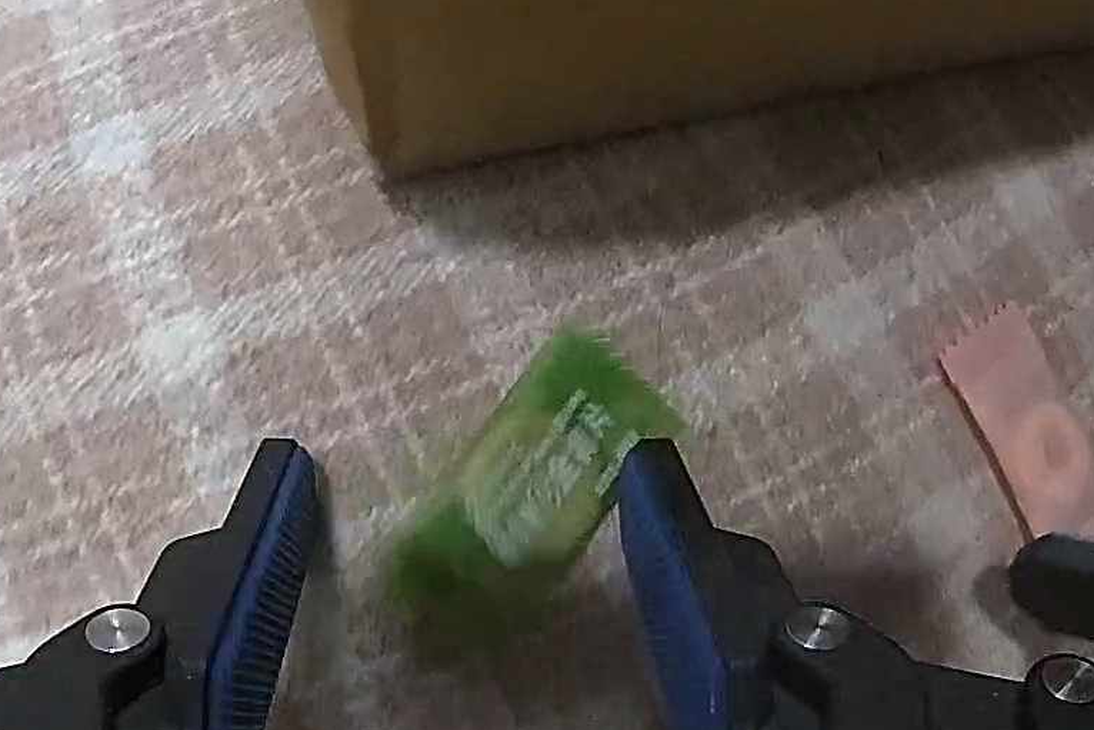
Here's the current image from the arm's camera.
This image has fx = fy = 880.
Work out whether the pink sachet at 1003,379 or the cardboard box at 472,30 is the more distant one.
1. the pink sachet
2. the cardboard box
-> 1.
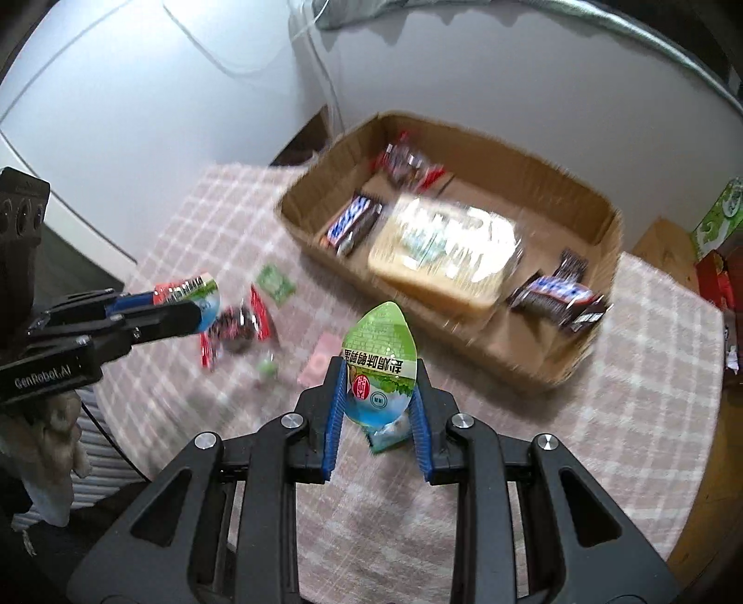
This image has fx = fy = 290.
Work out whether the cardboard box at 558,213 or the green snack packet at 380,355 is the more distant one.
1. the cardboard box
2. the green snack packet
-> 1.
